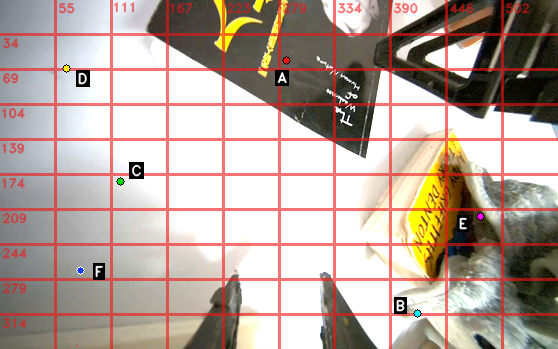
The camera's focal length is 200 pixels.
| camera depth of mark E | 16 centimeters |
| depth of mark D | 10 centimeters |
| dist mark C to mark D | 6 centimeters |
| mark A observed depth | 12 centimeters |
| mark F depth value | 9 centimeters |
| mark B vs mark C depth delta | 3 centimeters |
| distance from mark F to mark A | 15 centimeters |
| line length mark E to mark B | 10 centimeters |
